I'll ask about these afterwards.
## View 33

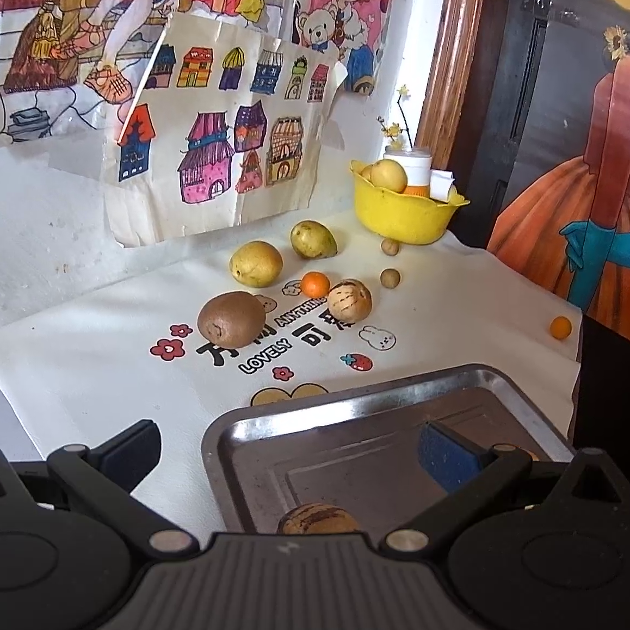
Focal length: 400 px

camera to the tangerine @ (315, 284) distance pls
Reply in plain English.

The z-distance from the camera to the tangerine @ (315, 284) is 0.464m.

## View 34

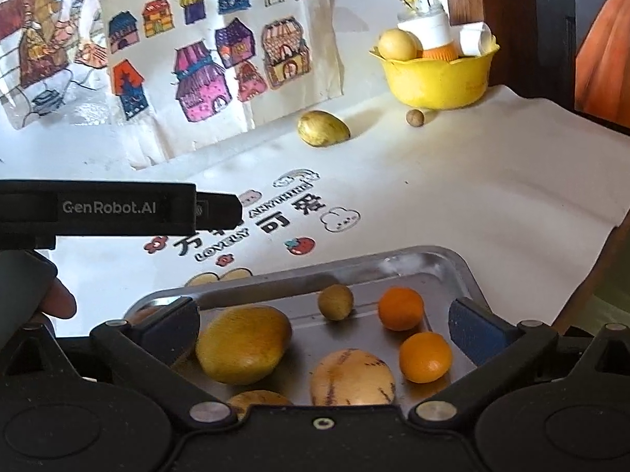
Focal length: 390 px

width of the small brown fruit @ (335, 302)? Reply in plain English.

In reality, the small brown fruit @ (335, 302) is 0.028m wide.

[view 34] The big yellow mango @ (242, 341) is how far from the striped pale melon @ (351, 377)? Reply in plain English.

The striped pale melon @ (351, 377) and the big yellow mango @ (242, 341) are 0.081m apart.

